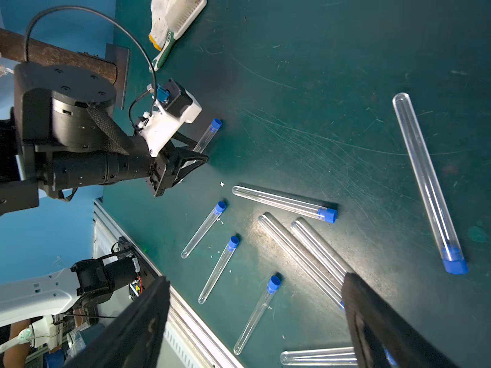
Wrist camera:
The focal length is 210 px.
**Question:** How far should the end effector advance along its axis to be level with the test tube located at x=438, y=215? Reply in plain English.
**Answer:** Along the tool axis, the test tube located at x=438, y=215 sits beyond the tool tip by 9.4 centimeters.

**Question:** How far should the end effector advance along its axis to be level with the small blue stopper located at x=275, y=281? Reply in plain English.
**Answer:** Along the tool axis, the small blue stopper located at x=275, y=281 sits beyond the tool tip by 13.7 centimeters.

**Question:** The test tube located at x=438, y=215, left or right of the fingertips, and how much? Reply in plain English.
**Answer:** In the left-right direction, the test tube located at x=438, y=215 is displaced from the claw by 17.3 centimeters right.

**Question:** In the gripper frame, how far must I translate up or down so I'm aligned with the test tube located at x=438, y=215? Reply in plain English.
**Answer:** For the arm to point straight at the test tube located at x=438, y=215, its up/down shift in the tool frame is 3.2 centimeters down.

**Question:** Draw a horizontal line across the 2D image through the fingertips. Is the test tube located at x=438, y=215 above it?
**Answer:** Yes.

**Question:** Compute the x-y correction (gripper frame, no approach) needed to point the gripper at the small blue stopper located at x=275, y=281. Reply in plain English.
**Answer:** Aligning the claw with the small blue stopper located at x=275, y=281 in the end effector's frame takes 3.2 centimeters right and 17.5 centimeters down.

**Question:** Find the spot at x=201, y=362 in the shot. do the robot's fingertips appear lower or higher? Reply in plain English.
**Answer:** The robot's fingertips are higher in the shot.

